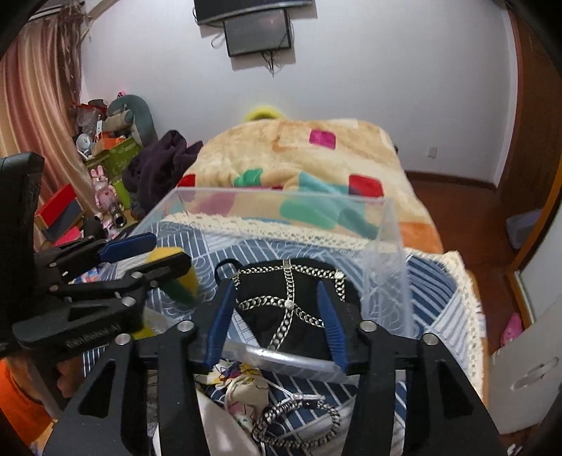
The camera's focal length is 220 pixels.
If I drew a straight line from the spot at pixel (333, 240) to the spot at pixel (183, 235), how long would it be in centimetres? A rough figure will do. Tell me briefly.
I get 21cm.
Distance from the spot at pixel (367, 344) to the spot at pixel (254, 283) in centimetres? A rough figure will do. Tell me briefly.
Roughly 12cm.
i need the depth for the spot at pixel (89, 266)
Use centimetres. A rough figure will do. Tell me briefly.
I'd say 13cm.
